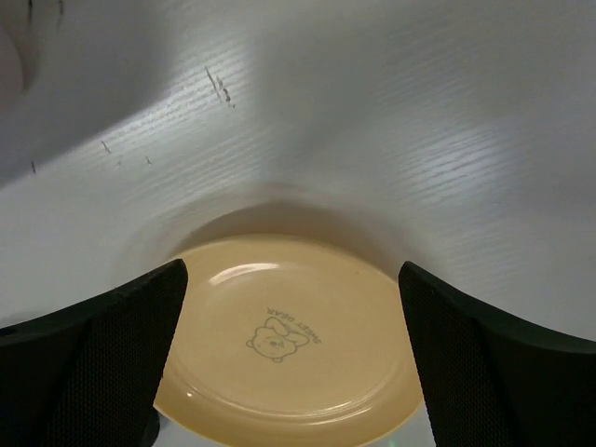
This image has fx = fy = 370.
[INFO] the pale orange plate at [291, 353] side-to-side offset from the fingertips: Left 0.005 m.
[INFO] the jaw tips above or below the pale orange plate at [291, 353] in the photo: Above.
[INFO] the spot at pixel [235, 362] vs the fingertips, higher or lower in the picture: Lower.
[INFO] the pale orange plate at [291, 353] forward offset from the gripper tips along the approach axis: 0.012 m.
